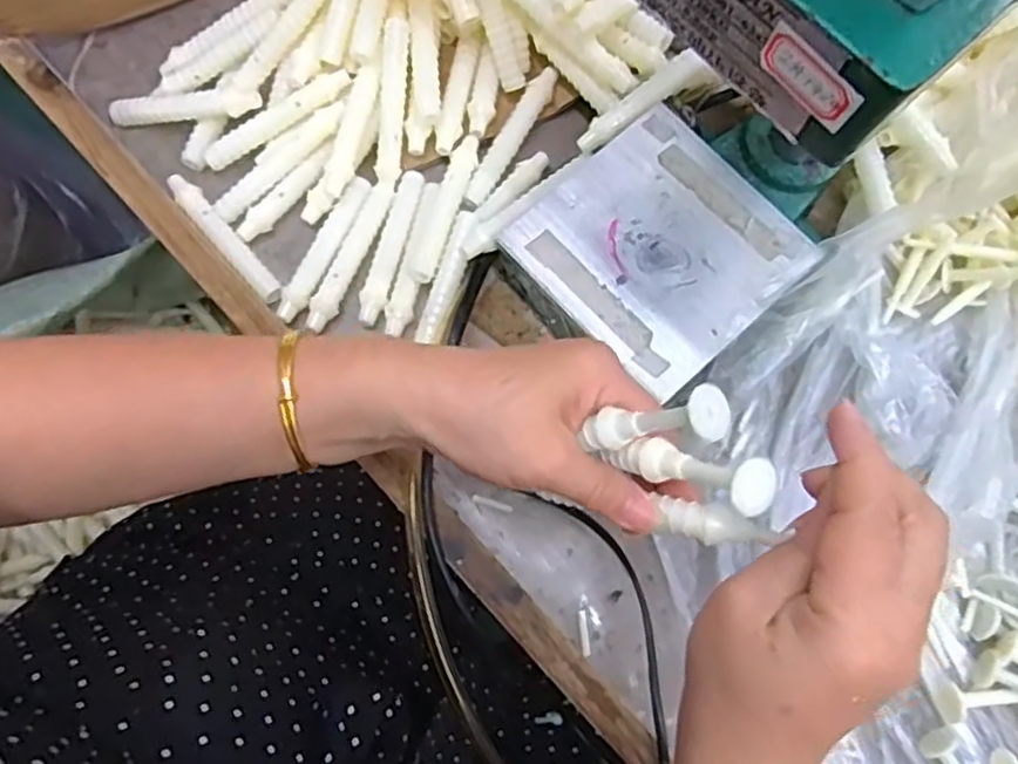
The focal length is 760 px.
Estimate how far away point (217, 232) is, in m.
0.423
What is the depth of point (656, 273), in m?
0.381
